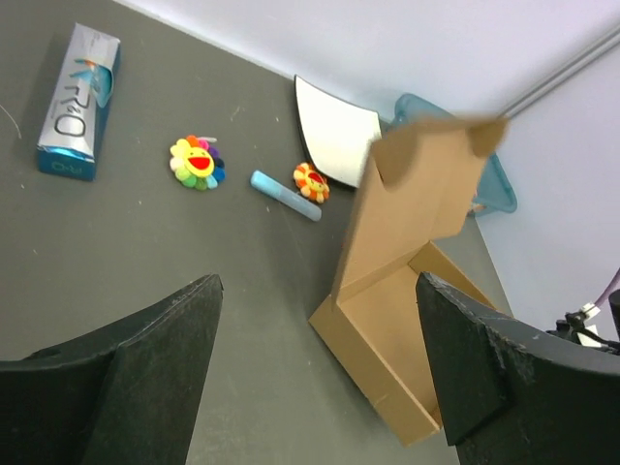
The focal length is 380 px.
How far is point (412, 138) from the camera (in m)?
0.315
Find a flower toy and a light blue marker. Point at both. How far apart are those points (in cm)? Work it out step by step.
Flower toy: pixel (197, 165), depth ~ 46.5 cm
Light blue marker: pixel (262, 181), depth ~ 51.9 cm
Gap across the image ~ 7.4 cm
Depth gap = 51.9 - 46.5 = 5.4 cm
Total distance = sqrt(gap across the image**2 + depth gap**2) = sqrt(7.4**2 + 5.4**2) = 9.2 cm
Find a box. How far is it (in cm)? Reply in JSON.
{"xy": [74, 126], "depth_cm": 35.9}
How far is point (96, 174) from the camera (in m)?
0.402
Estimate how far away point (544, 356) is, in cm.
6.9
